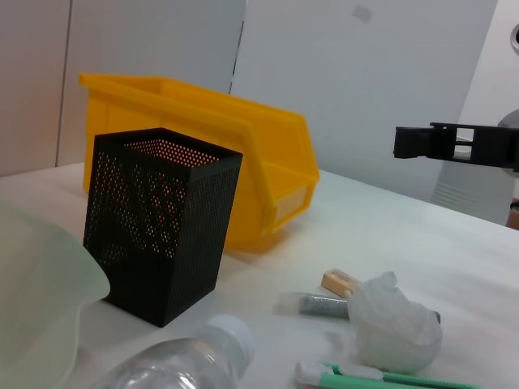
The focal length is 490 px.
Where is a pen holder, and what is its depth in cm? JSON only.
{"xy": [163, 222], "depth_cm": 30.2}
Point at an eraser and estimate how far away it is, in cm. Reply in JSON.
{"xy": [340, 282], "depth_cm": 40.9}
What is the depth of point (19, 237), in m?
0.300
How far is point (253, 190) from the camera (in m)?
0.420
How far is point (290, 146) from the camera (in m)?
0.530
